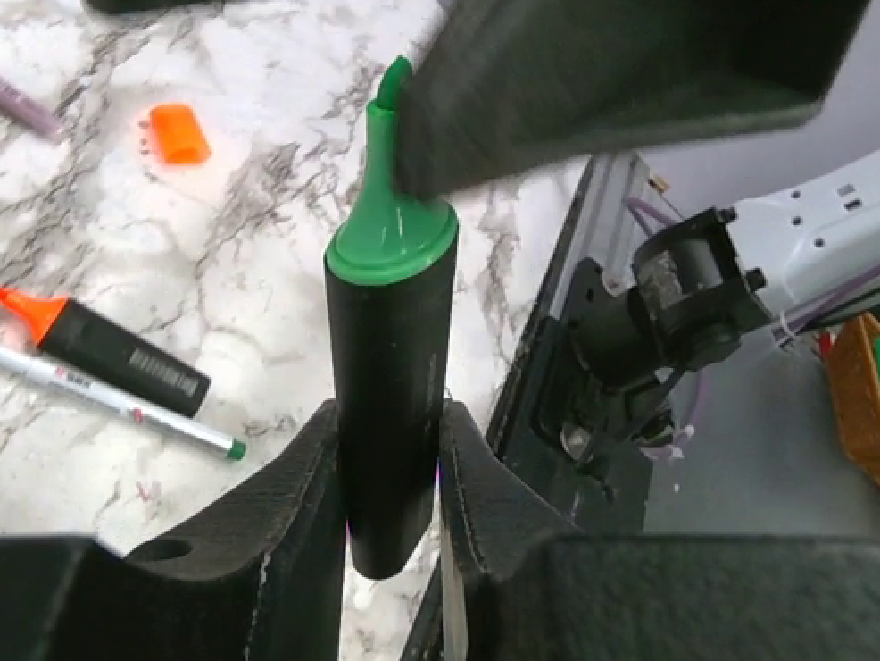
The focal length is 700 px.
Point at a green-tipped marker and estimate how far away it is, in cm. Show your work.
Location: (390, 338)
Endpoints: (329, 313), (449, 324)
Span in pixels = sqrt((449 - 329)**2 + (324 - 313)**2) = 121 px
Real span ~ 2.0 cm
Depth = focal length * real span / span in pixels = 700 * 2.0 / 121 = 11.6 cm
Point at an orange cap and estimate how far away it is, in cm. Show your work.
Location: (177, 134)
Endpoints: (163, 105), (189, 166)
Span in pixels = sqrt((189 - 163)**2 + (166 - 105)**2) = 66 px
Real span ~ 3.8 cm
Depth = focal length * real span / span in pixels = 700 * 3.8 / 66 = 40.3 cm
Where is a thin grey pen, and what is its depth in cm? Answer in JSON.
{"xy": [91, 397], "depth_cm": 30.3}
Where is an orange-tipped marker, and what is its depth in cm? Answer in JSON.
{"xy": [100, 347], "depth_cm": 30.7}
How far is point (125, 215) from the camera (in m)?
0.361
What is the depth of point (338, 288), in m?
0.104
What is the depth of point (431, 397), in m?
0.121
